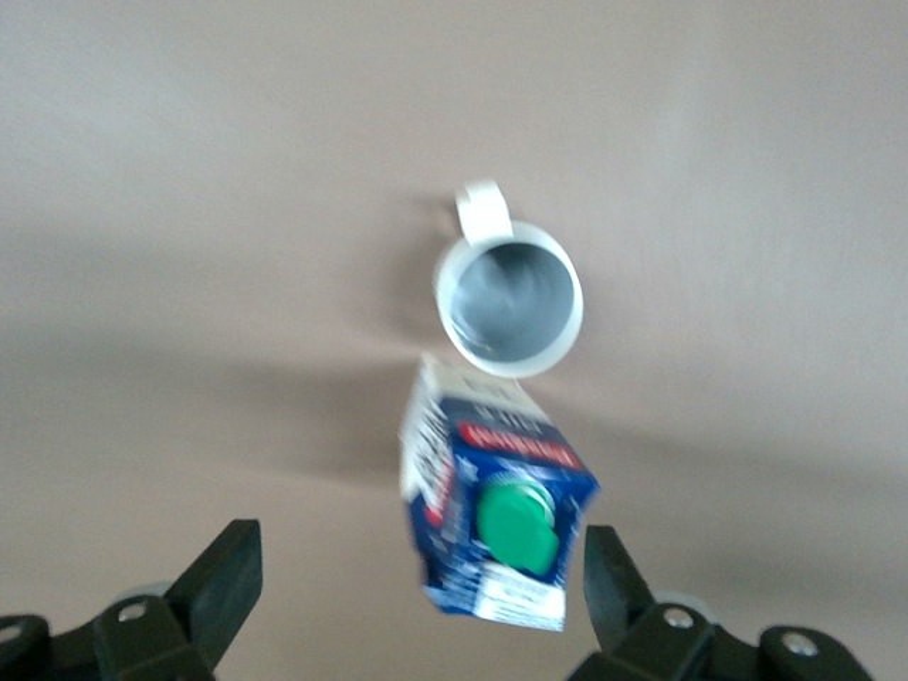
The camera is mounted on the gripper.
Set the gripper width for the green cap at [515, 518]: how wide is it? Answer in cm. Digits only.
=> 2.9
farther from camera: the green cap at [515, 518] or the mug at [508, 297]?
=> mug
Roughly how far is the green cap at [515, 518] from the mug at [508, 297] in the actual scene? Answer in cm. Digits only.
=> 22.5
